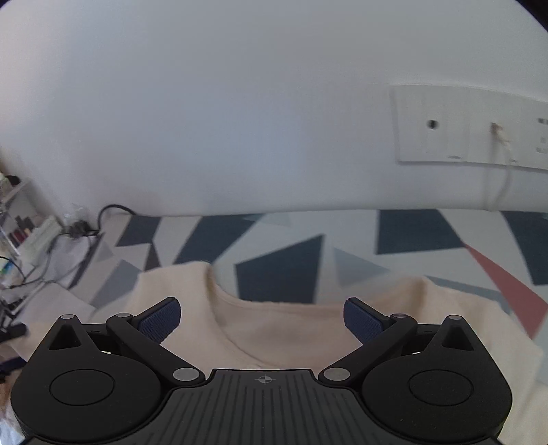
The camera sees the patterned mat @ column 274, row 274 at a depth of 24.2 centimetres.
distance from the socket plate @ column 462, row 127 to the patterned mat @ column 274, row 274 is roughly 25.9 centimetres
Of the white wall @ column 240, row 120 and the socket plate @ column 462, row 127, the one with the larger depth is the white wall.
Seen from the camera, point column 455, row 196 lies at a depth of 25.1 centimetres.
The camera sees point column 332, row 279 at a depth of 22.0 centimetres.
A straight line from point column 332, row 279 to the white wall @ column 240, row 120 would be 21.0 centimetres long.
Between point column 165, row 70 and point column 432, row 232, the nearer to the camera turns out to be point column 432, row 232.
